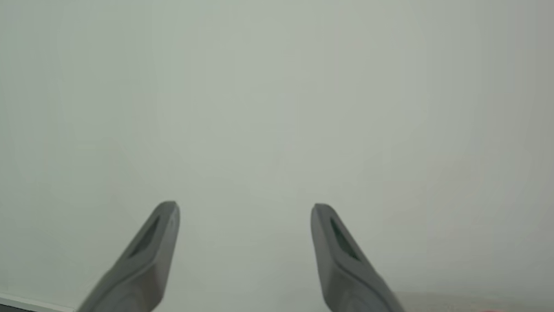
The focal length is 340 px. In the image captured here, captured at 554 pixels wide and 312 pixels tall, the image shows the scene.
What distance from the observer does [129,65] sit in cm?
58.4

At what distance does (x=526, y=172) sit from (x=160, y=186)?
0.614 meters

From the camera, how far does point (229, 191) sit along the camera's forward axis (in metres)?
0.611

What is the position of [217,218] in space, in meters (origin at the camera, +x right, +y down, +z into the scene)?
(-0.115, 0.120, 0.628)

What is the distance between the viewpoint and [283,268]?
0.633 m

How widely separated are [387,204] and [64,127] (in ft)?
2.037

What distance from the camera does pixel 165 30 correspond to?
56.2 cm

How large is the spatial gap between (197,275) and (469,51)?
61.0 cm

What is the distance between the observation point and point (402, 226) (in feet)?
1.902

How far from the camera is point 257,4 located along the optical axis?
534 mm

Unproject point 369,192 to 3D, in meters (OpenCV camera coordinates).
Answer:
(0.154, 0.062, 0.574)

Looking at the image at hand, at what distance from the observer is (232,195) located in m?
0.613

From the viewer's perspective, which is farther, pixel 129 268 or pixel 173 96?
pixel 173 96

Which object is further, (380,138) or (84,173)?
(84,173)

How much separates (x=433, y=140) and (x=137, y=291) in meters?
0.544

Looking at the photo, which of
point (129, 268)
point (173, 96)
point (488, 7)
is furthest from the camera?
point (173, 96)

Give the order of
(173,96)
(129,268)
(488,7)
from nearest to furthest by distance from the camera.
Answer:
(129,268) < (488,7) < (173,96)

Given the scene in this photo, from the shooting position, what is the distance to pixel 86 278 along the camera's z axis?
71.4 cm

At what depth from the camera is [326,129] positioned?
1.839 ft

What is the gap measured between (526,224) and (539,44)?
0.270 m

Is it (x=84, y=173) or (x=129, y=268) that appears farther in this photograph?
(x=84, y=173)

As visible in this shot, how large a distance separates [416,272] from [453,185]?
0.552 feet

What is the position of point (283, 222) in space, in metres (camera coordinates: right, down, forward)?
(0.011, 0.123, 0.611)
